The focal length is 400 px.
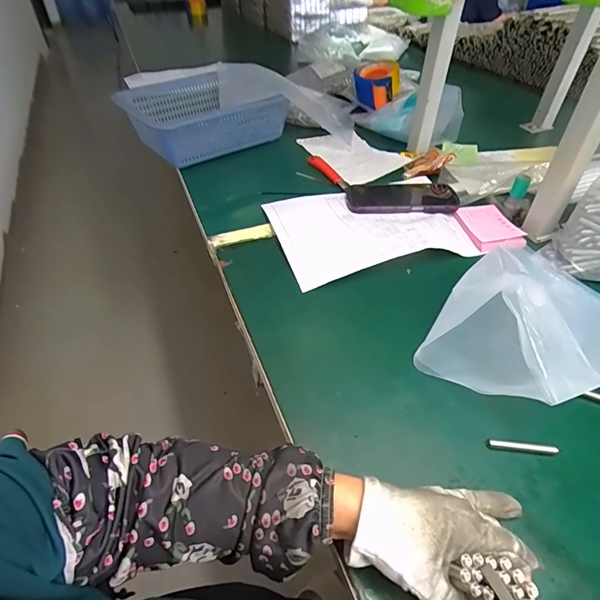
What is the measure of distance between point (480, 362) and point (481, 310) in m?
0.052

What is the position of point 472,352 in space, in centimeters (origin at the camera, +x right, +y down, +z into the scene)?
(17.6, 5.4, 41.3)

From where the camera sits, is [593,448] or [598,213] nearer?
[593,448]

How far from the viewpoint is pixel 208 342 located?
7.301ft

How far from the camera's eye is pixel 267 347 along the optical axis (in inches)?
17.90

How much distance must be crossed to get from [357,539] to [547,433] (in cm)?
22.0

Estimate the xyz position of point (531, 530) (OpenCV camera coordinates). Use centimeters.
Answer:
(18.0, 17.9, 31.4)

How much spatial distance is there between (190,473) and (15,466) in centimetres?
10.5

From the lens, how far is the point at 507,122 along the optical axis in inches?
45.14

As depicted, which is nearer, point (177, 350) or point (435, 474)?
point (435, 474)

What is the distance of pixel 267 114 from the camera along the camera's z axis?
0.800 m

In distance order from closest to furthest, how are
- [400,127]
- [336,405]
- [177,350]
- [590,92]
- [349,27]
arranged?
[336,405], [590,92], [400,127], [349,27], [177,350]

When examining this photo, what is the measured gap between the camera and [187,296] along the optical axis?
7.141 feet

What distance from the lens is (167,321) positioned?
2.220 m

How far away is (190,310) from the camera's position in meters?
2.188

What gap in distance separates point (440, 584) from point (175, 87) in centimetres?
95.7

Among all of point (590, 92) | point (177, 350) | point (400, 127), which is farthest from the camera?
point (177, 350)

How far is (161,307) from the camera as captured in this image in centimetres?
220.9

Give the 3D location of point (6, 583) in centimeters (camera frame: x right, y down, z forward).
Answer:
(-13.9, 13.5, 19.1)

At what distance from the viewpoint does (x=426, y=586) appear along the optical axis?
0.813 feet

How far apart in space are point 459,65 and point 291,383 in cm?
137.9

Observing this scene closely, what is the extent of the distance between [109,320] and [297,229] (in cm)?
174.4

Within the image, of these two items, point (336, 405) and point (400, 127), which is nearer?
point (336, 405)
